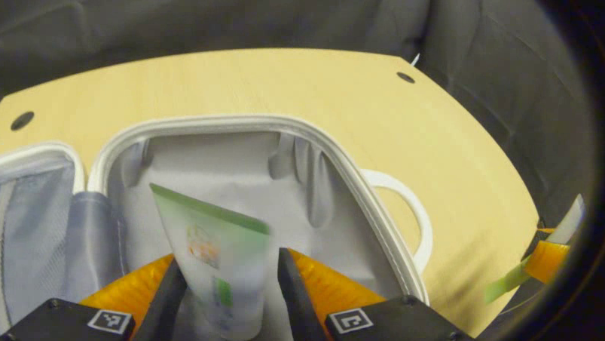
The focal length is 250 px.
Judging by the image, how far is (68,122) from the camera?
0.876ft

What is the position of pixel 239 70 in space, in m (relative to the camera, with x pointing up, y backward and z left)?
(0.268, -0.509, 0.137)

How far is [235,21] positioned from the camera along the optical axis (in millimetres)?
633

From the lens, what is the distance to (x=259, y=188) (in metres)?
0.31

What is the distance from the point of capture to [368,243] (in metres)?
0.25

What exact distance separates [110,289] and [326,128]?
411mm

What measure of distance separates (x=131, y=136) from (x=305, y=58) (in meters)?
0.55

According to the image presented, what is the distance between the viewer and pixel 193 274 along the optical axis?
10.5 cm

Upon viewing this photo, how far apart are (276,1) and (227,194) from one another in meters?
0.75

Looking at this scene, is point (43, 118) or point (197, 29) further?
point (197, 29)

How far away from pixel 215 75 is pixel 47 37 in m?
0.64

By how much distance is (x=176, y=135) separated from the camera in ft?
0.83

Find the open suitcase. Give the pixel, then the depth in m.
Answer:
(233, 128), 0.269 m

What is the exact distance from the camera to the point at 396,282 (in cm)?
21.2

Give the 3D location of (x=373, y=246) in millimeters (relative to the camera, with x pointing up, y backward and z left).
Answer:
(-90, -242, -81)

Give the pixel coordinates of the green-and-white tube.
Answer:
(218, 264)

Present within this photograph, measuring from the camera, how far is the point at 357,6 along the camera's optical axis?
2.435 ft

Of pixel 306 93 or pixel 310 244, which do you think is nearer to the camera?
pixel 310 244

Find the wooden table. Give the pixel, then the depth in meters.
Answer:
(323, 83), 0.552 meters
